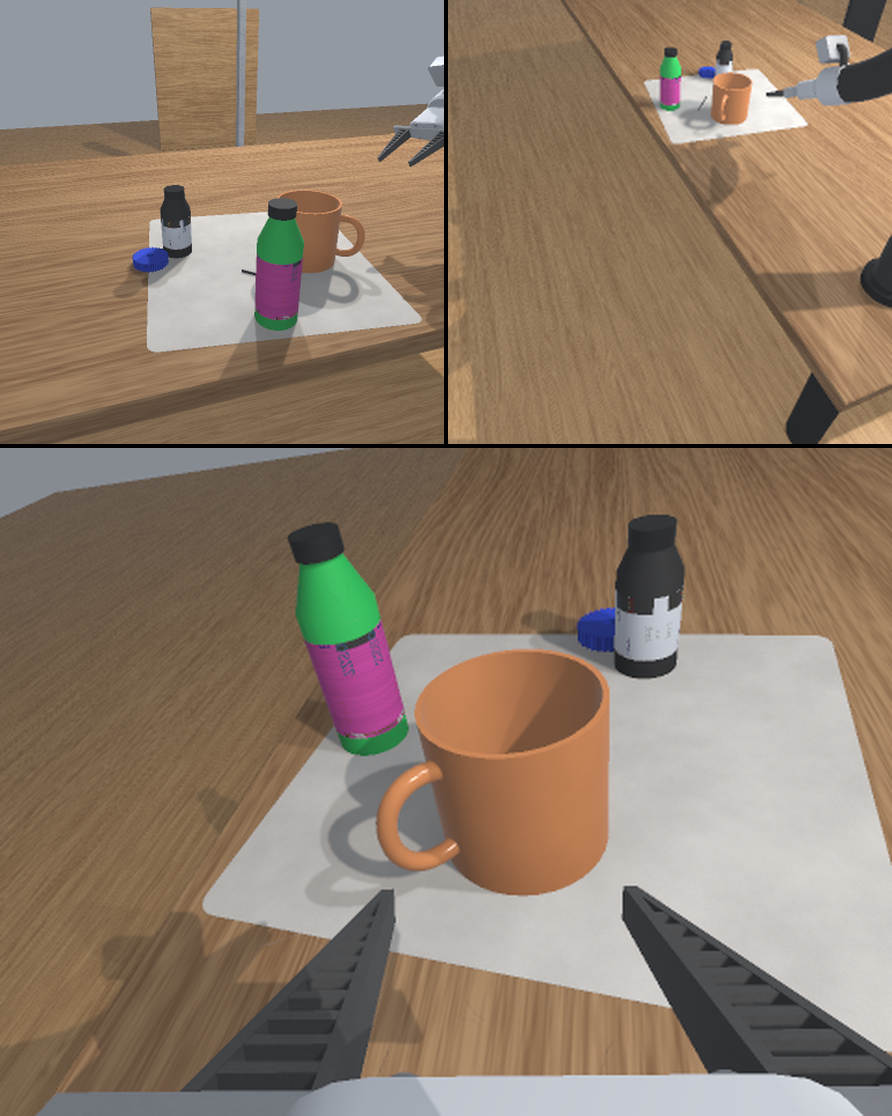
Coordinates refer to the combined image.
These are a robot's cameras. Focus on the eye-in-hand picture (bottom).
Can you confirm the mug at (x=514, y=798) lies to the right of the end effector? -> Yes.
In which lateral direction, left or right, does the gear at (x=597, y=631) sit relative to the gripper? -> The gear at (x=597, y=631)? right.
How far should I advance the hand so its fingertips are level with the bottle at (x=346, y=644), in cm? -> Something like 24 cm.
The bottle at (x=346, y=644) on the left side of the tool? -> Yes.
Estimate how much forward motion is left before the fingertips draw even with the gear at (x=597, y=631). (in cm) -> 35 cm along the approach axis.
